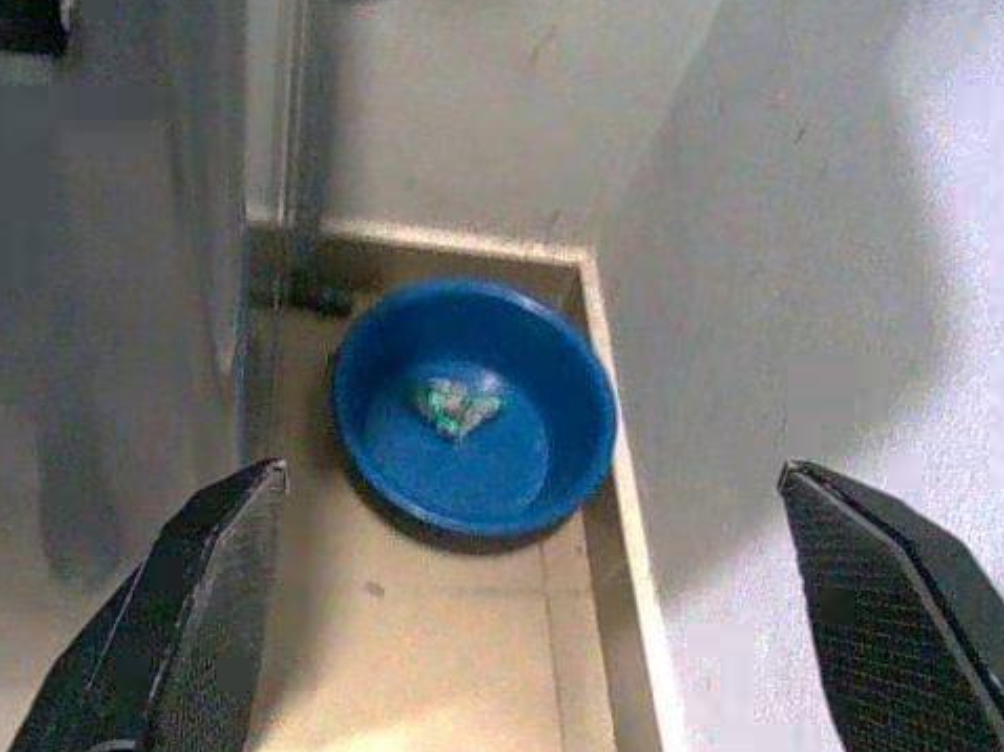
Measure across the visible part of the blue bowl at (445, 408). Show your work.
Physical size ≈ 25.7 cm
Edge pixels: (335, 408), (614, 408)
Size in pixels = 614 - 335 = 279 px
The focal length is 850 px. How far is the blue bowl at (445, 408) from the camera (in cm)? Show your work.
Distance from the camera = focal length * physical size / size in pixels = 850 * 25.7 / 279 = 78.3 cm
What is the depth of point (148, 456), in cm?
23.4
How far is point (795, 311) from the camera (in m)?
0.514
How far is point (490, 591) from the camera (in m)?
0.777
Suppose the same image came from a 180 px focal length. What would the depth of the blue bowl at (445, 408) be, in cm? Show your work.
Distance from the camera = focal length * physical size / size in pixels = 180 * 25.7 / 279 = 16.6 cm
